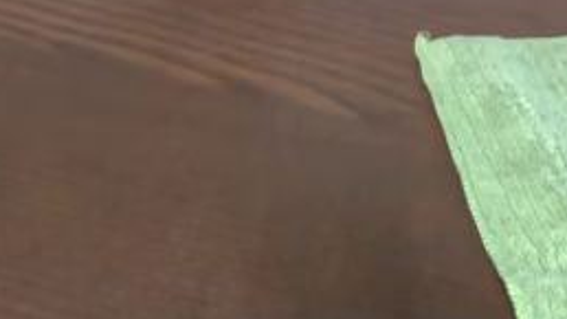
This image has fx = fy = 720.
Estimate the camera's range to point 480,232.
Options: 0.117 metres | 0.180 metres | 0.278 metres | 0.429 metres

0.278 metres

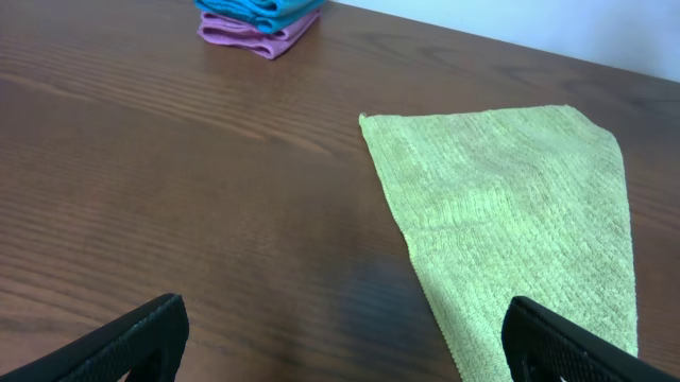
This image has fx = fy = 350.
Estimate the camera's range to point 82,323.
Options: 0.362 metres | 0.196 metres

0.196 metres

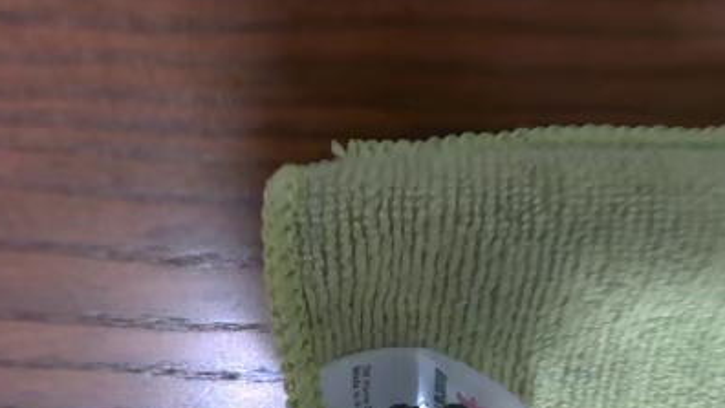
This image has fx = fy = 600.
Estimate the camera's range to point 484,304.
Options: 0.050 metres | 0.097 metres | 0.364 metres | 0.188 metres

0.097 metres

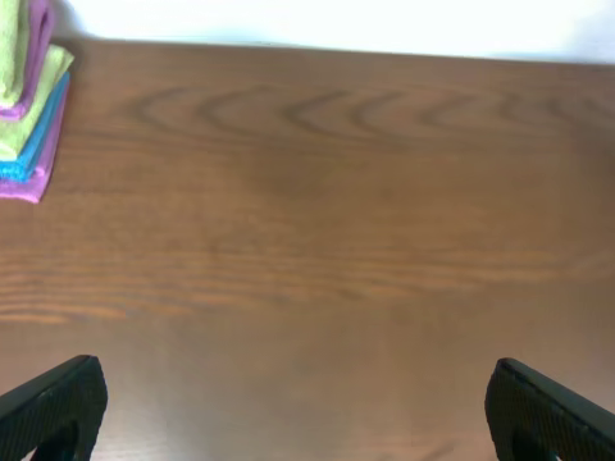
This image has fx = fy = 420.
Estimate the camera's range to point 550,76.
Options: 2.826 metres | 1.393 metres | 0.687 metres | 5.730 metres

0.687 metres

